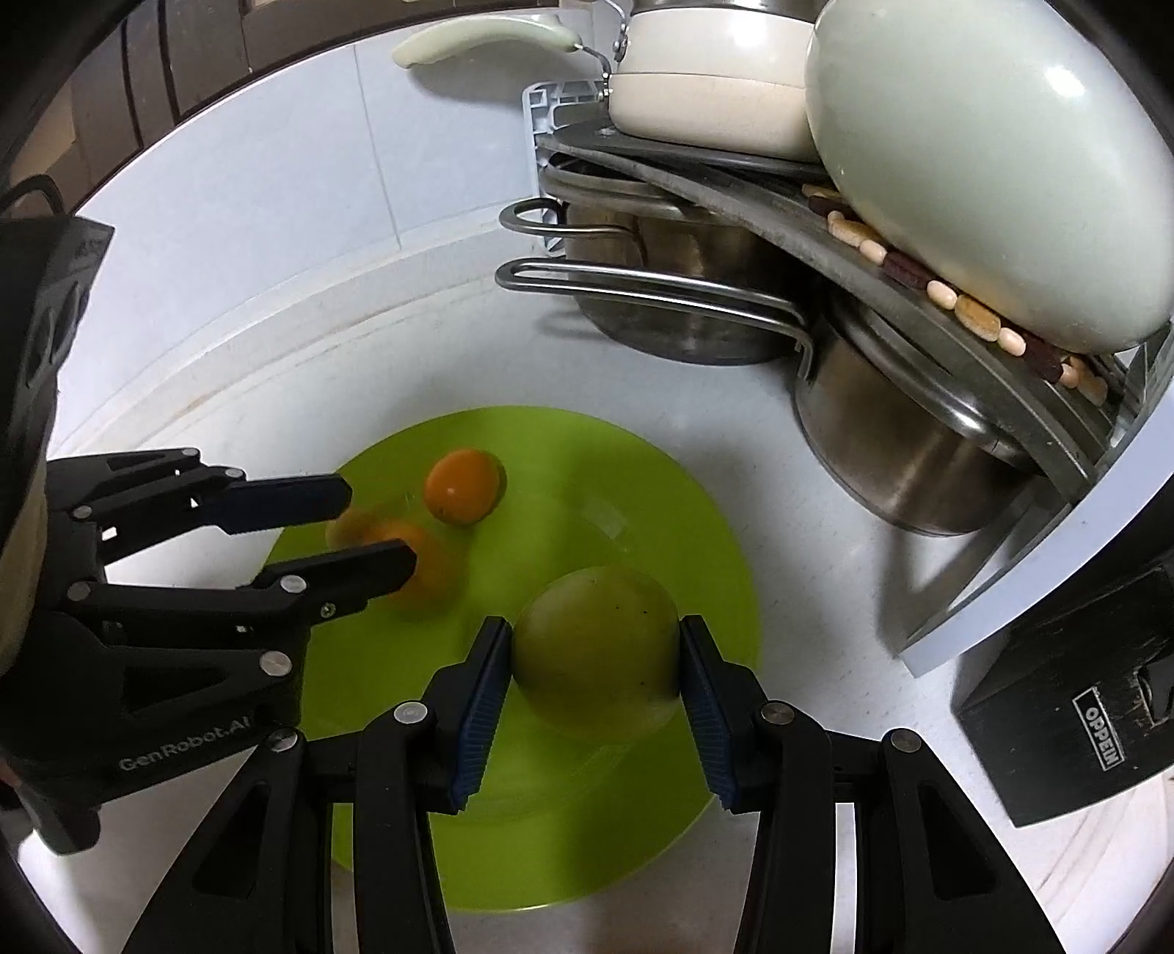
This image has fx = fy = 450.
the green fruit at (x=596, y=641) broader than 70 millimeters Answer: no
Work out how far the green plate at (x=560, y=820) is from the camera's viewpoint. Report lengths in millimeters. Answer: 126 millimeters
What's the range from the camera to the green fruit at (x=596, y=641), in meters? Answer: 0.101 meters
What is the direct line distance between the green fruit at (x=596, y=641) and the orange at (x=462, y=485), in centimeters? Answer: 11.1 centimeters
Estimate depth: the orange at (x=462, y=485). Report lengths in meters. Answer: 0.188 meters
